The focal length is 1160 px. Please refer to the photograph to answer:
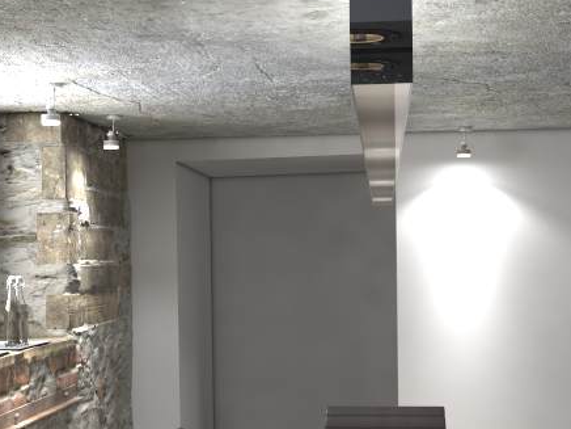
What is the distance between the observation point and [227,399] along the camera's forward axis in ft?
26.8

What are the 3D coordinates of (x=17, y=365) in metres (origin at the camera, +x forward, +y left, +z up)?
(4.67, 1.09, -0.61)

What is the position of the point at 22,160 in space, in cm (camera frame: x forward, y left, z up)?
(556, 126, 25)

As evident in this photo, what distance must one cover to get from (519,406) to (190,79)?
3102 millimetres

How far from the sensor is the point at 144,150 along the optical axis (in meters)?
6.90

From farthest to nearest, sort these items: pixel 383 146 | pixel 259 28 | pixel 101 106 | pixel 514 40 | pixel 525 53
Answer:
1. pixel 101 106
2. pixel 525 53
3. pixel 514 40
4. pixel 259 28
5. pixel 383 146

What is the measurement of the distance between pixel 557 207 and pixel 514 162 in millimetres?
360

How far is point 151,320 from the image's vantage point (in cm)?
686

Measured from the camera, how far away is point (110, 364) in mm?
6324

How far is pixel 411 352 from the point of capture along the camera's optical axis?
6.73m

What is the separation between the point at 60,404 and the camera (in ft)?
17.0

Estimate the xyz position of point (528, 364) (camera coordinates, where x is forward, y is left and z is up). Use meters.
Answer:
(6.67, -1.40, -0.86)

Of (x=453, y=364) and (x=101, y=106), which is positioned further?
(x=453, y=364)

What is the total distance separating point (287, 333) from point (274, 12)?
4.92 meters

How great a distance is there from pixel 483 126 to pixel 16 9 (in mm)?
3697

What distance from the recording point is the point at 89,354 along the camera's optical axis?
5.83 metres

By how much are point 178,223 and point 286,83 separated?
230 centimetres

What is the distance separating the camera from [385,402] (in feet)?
26.5

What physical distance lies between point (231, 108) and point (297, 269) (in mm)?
2765

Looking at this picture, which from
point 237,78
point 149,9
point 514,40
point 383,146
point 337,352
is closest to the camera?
point 383,146

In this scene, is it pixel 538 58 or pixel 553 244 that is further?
pixel 553 244

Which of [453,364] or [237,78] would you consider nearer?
[237,78]

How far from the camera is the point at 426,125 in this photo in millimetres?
6436
